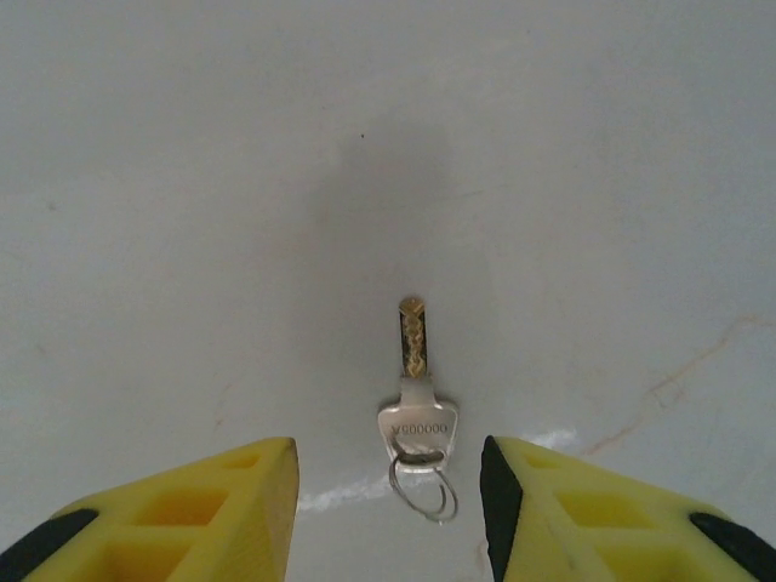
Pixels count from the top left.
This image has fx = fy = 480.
<question>What is the remaining forward travel for the fingers to reach the key at pixel x=415, y=377? Report lengths in mm.</question>
<answer>44</answer>
<question>Is the gripper lined up with the key at pixel x=415, y=377 to within 26 millimetres?</question>
<answer>yes</answer>
